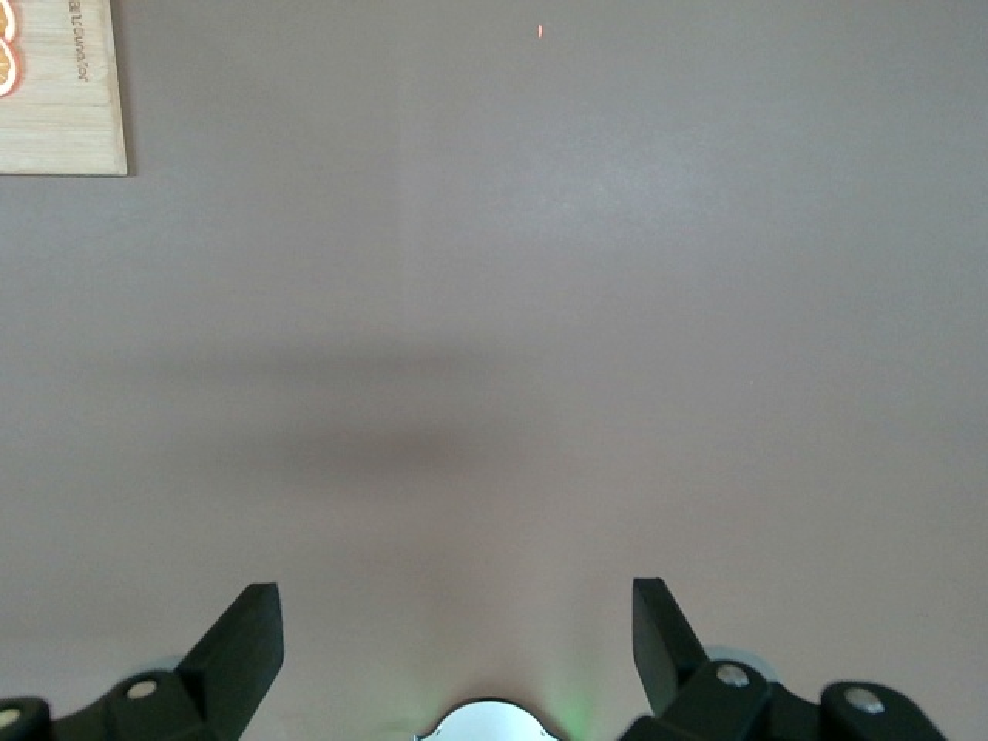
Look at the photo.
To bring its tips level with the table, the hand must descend 474 mm.
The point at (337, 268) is 0 mm above the table.
